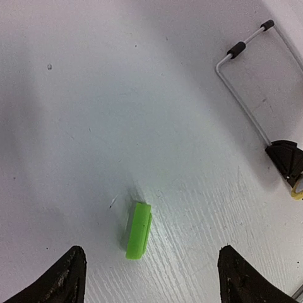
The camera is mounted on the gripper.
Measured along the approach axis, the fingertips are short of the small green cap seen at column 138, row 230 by 43 millimetres.
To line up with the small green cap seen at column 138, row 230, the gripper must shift left.
